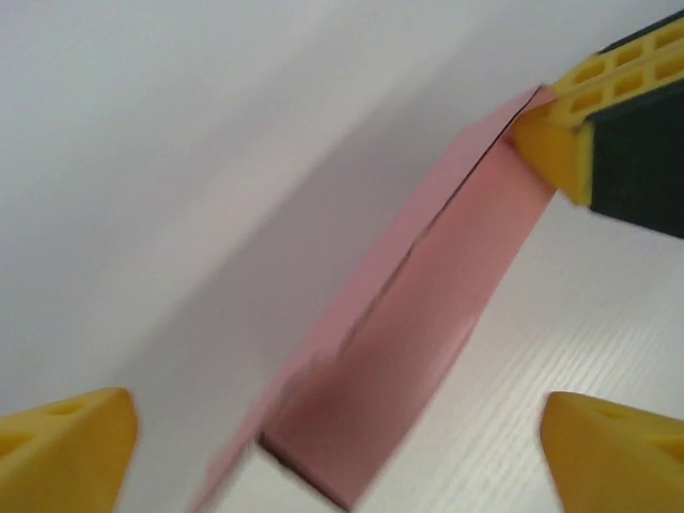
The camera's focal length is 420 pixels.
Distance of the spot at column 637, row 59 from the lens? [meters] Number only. 0.139
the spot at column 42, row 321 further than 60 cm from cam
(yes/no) No
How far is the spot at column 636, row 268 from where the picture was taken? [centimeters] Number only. 26.7
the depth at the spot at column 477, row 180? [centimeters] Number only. 16.0
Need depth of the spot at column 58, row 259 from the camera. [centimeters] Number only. 26.9
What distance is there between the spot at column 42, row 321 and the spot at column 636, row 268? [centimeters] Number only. 37.8
